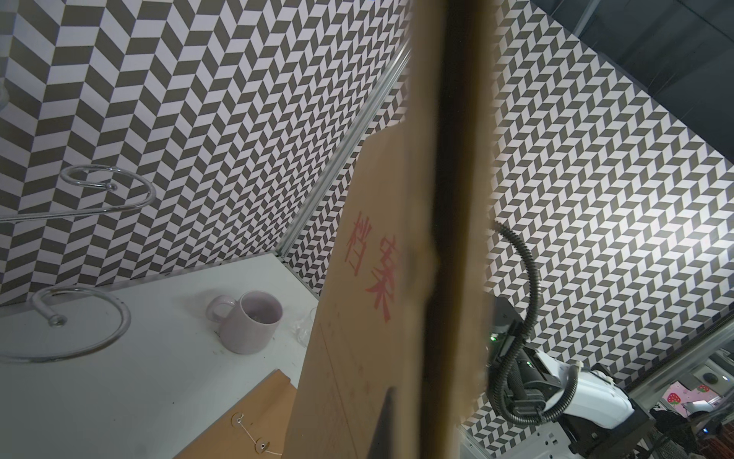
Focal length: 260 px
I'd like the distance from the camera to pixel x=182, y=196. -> 18.8 in
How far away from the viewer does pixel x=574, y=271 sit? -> 26.4 in
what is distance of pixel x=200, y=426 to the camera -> 16.0 in
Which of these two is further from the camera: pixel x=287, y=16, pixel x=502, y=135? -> pixel x=502, y=135
